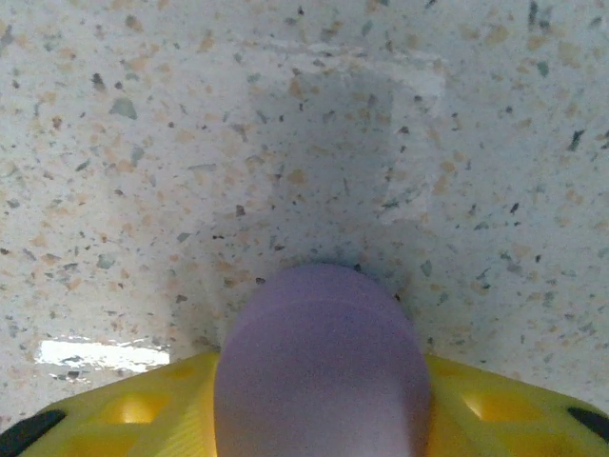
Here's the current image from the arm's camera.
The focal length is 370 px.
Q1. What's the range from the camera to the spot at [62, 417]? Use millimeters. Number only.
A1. 62

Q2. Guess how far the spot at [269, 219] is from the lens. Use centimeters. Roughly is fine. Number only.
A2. 8

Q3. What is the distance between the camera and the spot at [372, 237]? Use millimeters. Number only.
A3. 83

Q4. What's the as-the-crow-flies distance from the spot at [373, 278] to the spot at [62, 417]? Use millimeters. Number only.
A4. 65

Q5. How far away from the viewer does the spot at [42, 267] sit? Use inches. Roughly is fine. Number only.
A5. 3

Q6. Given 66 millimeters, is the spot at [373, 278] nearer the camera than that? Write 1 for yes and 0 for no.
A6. 0

